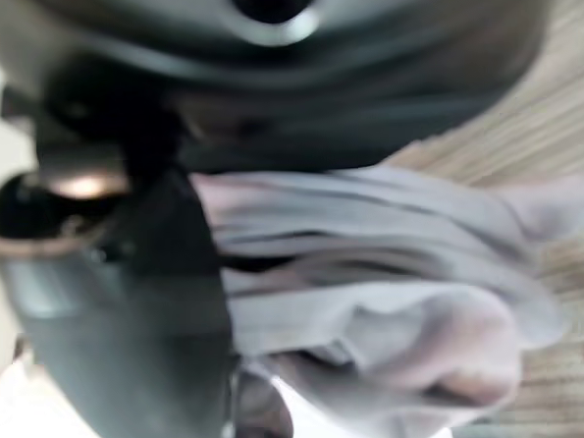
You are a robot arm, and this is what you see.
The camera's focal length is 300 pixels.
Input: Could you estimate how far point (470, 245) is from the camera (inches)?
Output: 4.4 in.
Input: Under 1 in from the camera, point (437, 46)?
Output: No.
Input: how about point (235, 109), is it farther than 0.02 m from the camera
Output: Yes.
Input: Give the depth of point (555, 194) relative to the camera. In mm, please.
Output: 144 mm.
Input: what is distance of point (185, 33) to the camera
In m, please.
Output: 0.047 m.
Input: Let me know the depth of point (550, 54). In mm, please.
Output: 662 mm.
